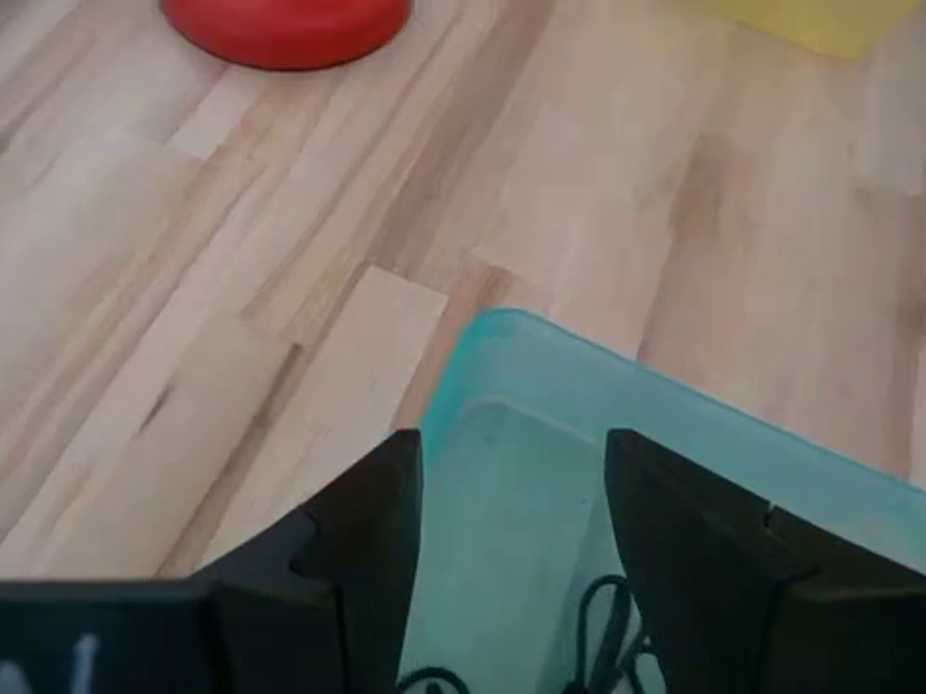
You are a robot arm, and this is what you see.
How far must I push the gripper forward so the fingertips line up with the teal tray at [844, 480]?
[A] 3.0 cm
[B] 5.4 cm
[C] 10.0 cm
C

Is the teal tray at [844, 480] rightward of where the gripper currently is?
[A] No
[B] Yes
B

